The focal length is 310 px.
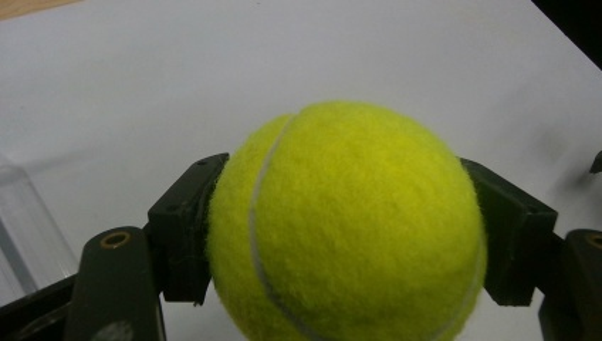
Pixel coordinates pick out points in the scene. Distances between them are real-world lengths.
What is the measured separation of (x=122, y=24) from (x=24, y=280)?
0.608ft

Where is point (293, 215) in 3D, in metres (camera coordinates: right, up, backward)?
(-0.001, -0.009, -0.063)

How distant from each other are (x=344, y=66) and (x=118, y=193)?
210mm

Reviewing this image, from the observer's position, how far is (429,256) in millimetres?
62

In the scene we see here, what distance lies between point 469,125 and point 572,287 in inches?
10.65

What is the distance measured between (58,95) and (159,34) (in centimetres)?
8.5

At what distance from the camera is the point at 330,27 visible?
294mm

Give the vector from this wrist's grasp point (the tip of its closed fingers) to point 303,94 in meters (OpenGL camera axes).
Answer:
(-0.008, 0.070, -0.145)

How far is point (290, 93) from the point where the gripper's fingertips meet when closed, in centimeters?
15.9

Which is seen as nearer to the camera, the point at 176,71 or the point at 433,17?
the point at 176,71

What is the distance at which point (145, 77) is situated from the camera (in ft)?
0.736

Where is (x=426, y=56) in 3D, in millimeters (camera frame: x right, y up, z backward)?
(132, 118, -319)

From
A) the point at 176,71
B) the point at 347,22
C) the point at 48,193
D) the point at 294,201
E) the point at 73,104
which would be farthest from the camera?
the point at 347,22

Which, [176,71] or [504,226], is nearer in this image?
[504,226]

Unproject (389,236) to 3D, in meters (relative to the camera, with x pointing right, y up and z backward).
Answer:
(0.018, -0.013, -0.061)

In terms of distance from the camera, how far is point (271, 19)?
0.277m

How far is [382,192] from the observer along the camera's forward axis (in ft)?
0.205

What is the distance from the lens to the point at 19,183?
17.9 cm

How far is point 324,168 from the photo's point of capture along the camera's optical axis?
0.064 meters

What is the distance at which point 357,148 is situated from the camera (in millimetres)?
66

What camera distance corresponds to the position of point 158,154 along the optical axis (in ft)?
0.681

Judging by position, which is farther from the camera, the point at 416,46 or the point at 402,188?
the point at 416,46

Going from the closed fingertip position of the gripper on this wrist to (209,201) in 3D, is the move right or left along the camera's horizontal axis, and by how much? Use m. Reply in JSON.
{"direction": "left", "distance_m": 0.035}

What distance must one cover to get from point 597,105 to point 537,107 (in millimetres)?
99

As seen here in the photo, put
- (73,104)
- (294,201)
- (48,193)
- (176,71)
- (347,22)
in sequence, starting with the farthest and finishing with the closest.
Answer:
(347,22) → (176,71) → (73,104) → (48,193) → (294,201)

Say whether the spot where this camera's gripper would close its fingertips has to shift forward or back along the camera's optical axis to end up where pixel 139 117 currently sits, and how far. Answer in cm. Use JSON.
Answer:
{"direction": "forward", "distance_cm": 10.0}
